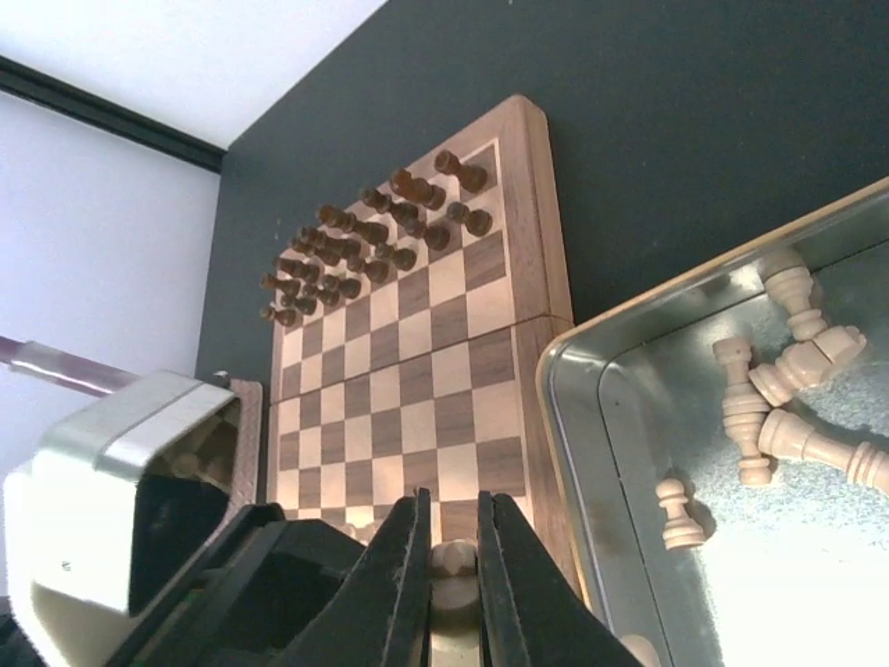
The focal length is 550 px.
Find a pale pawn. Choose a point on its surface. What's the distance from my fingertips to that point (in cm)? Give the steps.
Where the fingertips would meet: pixel (454, 524), depth: about 9.6 cm
Pale pawn: pixel (745, 409), depth: about 20.8 cm
Forward = object depth - fingertip depth = 20.8 - 9.6 = 11.2 cm
Right of the fingertips: about 11.6 cm
Down from the fingertips: about -0.5 cm
Distance = sqrt(forward^2 + right^2 + down^2) = sqrt(11.2^2 + 11.6^2 + (-0.5)^2) = 16.1 cm
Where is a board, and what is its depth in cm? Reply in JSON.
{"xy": [403, 385], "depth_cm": 34.7}
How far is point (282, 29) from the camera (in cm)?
59.1
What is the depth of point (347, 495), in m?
0.369
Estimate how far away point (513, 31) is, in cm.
37.3
